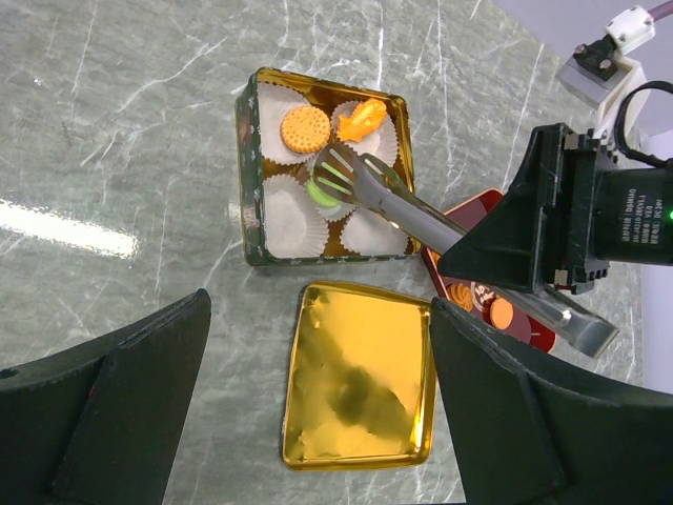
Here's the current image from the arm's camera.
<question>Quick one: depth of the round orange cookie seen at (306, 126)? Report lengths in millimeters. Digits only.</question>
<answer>400</answer>
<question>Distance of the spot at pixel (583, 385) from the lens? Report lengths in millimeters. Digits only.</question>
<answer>72</answer>
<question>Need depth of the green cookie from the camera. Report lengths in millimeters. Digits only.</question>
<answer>409</answer>
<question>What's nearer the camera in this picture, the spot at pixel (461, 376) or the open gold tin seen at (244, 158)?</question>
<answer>spot at pixel (461, 376)</answer>
